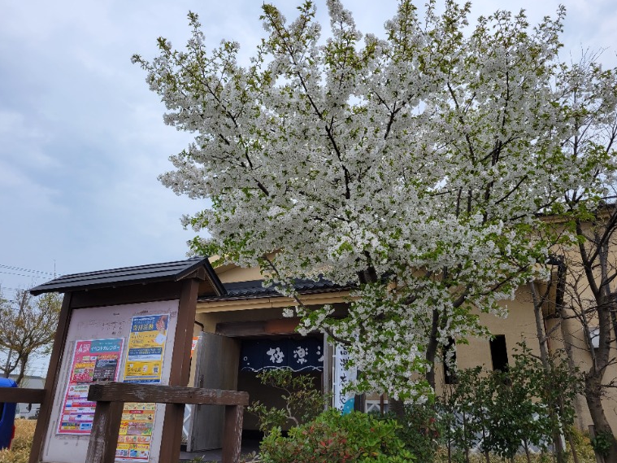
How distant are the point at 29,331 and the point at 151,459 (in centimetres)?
1897

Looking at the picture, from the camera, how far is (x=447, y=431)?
249 inches

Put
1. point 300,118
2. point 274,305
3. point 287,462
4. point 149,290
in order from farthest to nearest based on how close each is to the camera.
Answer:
point 274,305 → point 300,118 → point 149,290 → point 287,462

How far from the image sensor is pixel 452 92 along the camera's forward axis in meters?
8.04

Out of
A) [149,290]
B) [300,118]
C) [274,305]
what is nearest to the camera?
[149,290]

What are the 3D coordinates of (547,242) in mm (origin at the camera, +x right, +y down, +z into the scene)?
(3638, 173, 6602)

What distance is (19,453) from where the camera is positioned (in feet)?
24.5

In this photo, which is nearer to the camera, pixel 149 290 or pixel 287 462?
pixel 287 462

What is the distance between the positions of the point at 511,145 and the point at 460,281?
266cm

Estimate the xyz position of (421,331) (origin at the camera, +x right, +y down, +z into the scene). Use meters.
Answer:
(1.89, 1.67, 7.28)

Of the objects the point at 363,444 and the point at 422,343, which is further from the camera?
the point at 422,343

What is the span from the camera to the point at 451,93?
26.4 ft

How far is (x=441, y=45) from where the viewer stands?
22.2 ft

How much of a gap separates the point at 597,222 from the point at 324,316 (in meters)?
5.40

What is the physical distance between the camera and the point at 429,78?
6.17 m

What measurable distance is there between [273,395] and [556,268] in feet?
32.5

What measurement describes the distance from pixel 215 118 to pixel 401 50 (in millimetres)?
2898

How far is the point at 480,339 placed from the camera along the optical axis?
11.5 meters

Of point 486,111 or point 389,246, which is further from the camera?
point 486,111

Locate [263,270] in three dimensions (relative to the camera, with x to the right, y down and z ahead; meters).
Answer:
(-0.80, 0.69, 7.76)

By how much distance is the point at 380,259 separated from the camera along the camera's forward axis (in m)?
5.85

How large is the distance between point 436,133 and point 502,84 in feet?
4.38

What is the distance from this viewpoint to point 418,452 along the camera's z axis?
18.0ft
